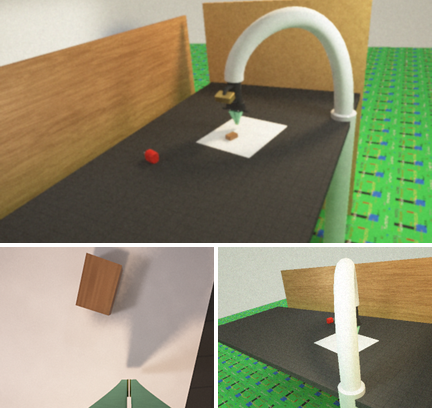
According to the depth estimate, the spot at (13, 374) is 0.158 m from the camera.
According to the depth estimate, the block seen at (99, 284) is 0.117 m from the camera.
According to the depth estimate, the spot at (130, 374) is 0.140 m from the camera.
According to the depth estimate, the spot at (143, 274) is 0.126 m from the camera.
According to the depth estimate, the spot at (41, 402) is 0.159 m from the camera.
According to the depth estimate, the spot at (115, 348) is 0.139 m from the camera.
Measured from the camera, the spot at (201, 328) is 0.124 m away.
